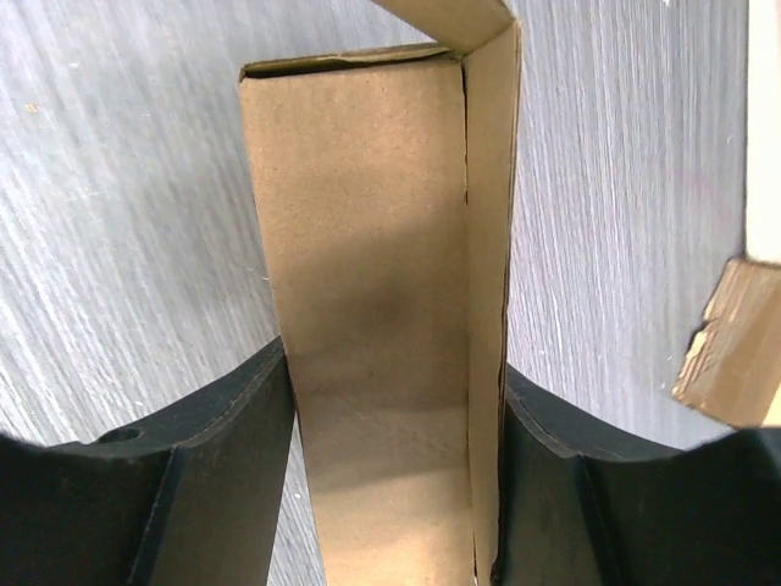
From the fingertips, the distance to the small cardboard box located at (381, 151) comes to six centimetres.
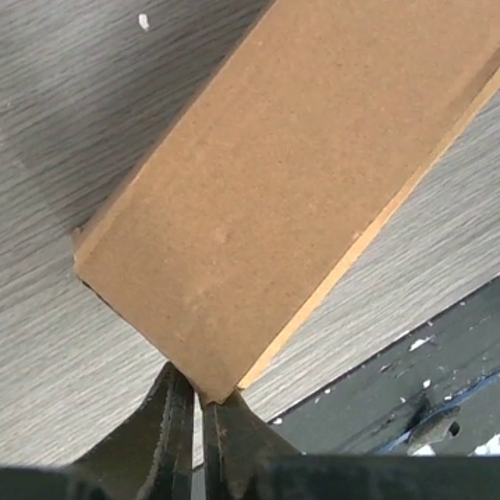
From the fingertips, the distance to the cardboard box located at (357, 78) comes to eight centimetres.
